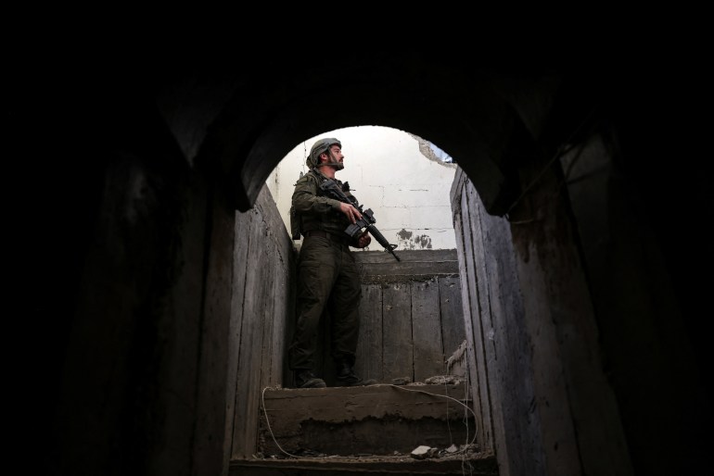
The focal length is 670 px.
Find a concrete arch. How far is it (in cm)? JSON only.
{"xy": [381, 105], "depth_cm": 243.4}
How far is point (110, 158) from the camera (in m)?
1.837
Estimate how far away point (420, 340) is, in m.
4.863
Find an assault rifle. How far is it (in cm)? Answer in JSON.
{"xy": [364, 218], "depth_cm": 485.2}
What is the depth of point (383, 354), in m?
4.839
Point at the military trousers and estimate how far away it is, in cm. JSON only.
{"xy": [325, 294], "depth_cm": 431.2}
